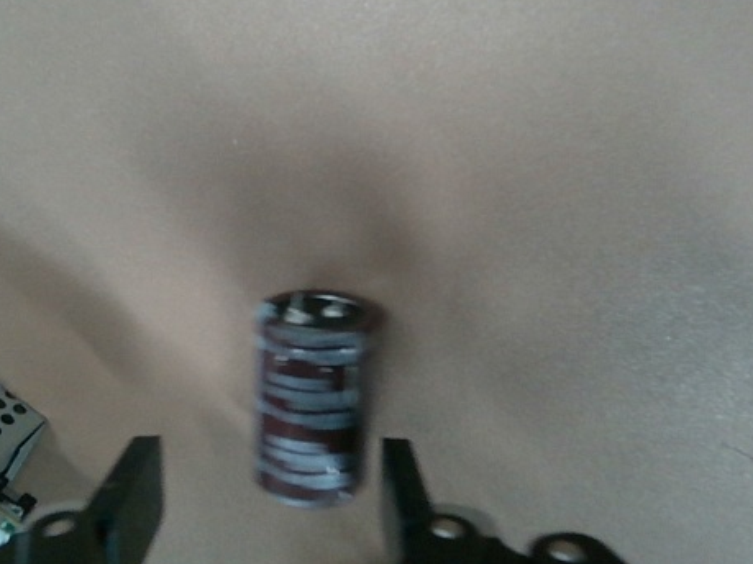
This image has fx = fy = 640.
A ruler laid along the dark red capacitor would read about 52 millimeters.
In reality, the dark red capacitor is 27 millimeters wide.
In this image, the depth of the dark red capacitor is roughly 148 millimeters.
